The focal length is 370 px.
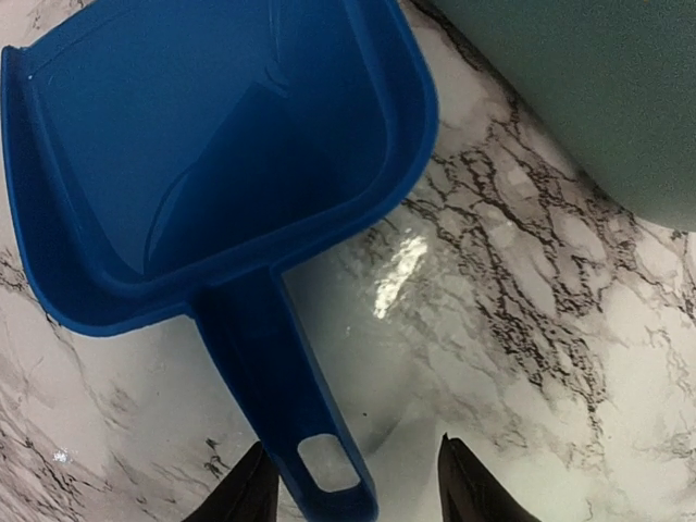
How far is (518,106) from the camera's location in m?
0.097

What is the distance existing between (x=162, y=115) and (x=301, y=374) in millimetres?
82

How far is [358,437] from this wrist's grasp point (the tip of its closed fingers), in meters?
0.010

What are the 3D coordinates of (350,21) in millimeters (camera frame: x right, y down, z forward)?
(-1, -72, 90)

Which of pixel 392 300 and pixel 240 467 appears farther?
pixel 392 300

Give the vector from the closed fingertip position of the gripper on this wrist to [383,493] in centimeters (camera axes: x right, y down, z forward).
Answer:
(0.8, 2.1, 1.2)

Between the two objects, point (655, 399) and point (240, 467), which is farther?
point (655, 399)

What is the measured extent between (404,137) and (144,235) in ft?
0.250

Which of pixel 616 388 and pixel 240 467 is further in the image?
pixel 616 388

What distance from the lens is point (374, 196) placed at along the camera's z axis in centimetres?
8.8

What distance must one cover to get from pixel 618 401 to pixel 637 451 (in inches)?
1.39

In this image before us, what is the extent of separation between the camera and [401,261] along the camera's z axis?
0.099 m

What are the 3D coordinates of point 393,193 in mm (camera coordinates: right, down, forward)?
(8, -16, 76)

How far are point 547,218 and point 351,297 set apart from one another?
0.063 m

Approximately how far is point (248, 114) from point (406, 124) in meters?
0.043

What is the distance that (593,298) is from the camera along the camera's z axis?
10.3 cm

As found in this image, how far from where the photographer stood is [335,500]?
0.291ft

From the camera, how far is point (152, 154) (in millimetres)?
91

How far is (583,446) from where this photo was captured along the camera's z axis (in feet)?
0.353

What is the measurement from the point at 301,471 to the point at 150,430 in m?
0.056

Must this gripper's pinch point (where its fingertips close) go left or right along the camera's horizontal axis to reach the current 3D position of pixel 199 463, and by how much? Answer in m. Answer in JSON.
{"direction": "left", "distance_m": 0.052}

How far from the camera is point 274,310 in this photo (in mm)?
78

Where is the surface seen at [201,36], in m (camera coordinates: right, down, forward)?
(-0.046, -0.070, 0.089)

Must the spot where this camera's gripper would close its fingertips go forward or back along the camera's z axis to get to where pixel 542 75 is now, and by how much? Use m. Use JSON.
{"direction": "back", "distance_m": 0.019}

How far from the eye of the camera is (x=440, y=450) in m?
0.091
